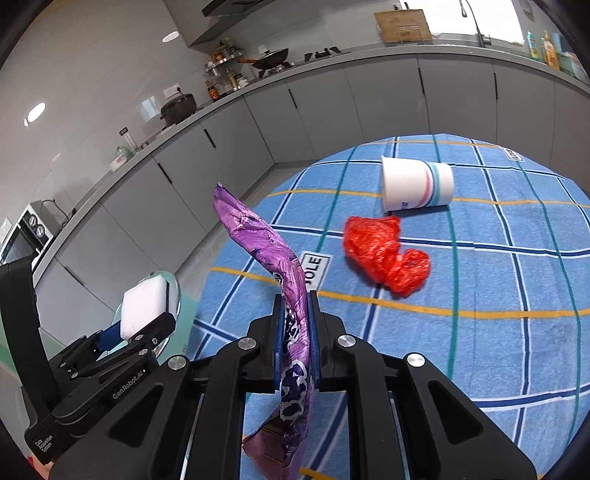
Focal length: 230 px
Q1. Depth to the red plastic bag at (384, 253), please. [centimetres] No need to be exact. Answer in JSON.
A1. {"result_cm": 19}

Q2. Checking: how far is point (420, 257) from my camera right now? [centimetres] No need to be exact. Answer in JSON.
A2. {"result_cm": 18}

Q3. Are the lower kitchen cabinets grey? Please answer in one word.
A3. Yes

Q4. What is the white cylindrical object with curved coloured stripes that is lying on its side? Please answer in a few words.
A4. A paper cup

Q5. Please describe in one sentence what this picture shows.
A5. A black robotic gripper holds a purple patterned item near a cloth-covered table in a kitchen with grey cabinets.

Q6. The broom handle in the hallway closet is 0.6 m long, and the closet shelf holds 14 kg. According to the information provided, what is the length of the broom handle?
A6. The broom handle is 0.6 m long.

